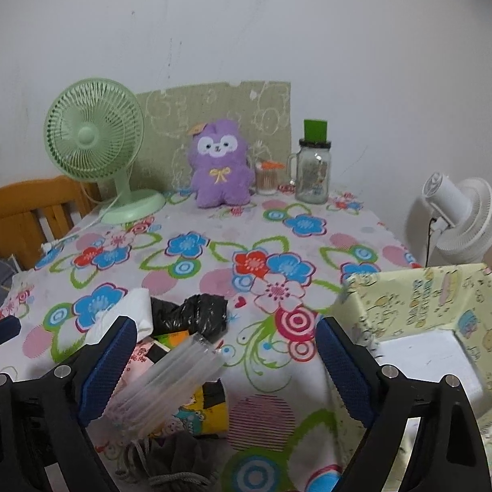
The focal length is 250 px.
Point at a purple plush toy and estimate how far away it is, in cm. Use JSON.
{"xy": [222, 176], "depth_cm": 51.1}
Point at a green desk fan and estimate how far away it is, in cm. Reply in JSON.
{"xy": [94, 126], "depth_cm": 36.2}
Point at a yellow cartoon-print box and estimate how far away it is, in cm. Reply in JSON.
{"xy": [423, 309], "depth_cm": 17.9}
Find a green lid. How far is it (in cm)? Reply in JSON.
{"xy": [315, 129], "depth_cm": 44.6}
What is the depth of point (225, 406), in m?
0.167
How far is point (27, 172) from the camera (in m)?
0.612
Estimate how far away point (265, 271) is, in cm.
34.2
